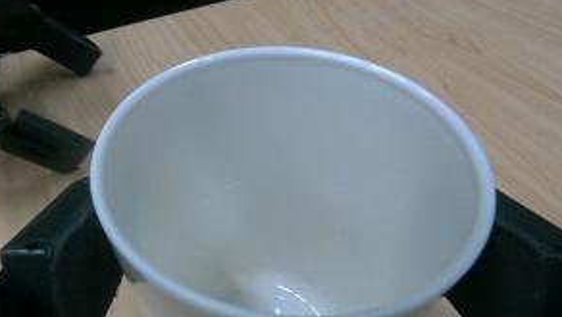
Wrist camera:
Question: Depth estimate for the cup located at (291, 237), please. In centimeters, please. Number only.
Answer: 13.2

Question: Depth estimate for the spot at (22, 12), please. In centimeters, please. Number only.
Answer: 23.5

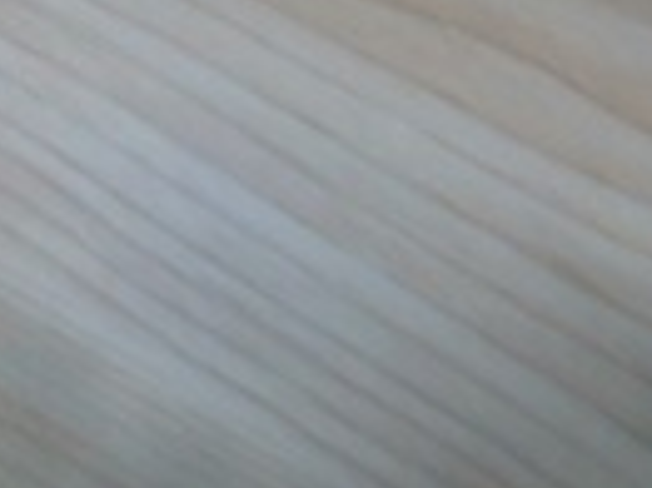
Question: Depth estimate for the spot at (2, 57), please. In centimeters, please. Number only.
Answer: 16.2

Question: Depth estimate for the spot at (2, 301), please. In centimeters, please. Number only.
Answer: 14.0

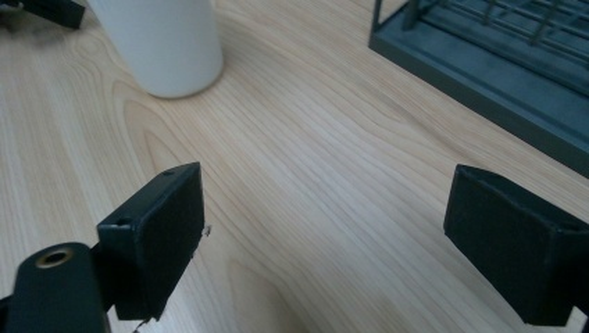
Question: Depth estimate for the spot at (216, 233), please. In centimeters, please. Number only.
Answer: 15.1

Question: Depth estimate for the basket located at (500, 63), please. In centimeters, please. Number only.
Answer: 18.7

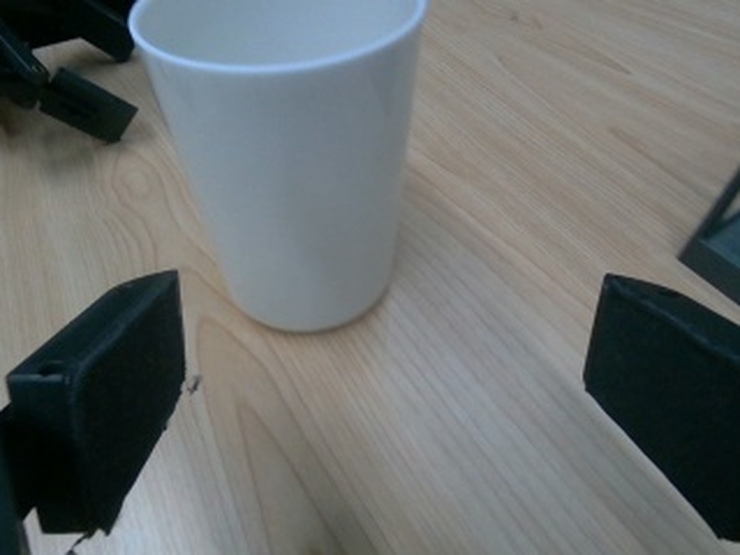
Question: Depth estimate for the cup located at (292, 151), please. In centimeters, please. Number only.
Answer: 11.9

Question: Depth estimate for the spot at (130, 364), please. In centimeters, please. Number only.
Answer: 7.1

